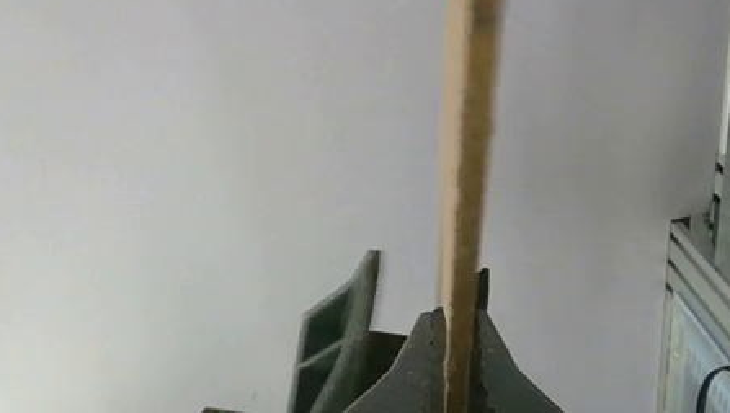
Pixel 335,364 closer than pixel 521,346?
Yes.
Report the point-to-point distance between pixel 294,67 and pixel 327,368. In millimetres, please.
340
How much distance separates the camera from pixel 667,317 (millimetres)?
694
